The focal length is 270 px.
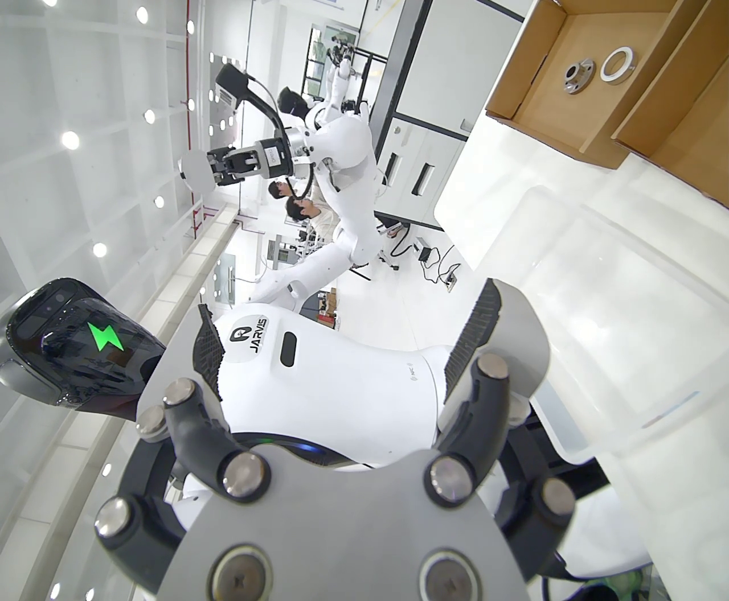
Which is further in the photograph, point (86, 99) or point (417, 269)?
point (86, 99)

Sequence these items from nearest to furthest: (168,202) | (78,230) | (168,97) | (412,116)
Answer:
1. (412,116)
2. (78,230)
3. (168,97)
4. (168,202)

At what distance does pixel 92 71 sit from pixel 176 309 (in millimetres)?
3366

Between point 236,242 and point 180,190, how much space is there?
53.00 inches

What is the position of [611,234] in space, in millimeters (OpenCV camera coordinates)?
(352, -72, 341)

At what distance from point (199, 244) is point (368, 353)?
19.531ft

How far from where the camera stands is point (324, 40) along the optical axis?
428.5 cm

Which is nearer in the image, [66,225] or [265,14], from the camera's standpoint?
[66,225]

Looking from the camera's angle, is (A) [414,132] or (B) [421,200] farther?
(B) [421,200]

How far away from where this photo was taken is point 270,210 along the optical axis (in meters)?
5.829

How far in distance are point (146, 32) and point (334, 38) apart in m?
2.685

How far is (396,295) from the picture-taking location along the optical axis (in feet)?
9.691

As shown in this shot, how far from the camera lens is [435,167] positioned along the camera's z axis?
1.040 metres

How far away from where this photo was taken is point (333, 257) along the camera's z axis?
0.645 metres

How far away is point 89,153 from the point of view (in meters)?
3.075

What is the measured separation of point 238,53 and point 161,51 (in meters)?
1.278

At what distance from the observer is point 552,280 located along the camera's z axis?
16.43 inches

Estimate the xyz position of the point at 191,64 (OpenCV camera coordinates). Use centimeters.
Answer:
(-257.9, -367.9, 429.4)

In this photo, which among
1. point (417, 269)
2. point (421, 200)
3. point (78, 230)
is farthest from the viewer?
point (78, 230)

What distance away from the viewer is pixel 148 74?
3.580 metres

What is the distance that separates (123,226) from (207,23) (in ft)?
11.670

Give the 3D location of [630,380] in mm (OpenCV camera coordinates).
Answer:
(326, 107, 287)

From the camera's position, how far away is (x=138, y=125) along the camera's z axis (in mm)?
3680
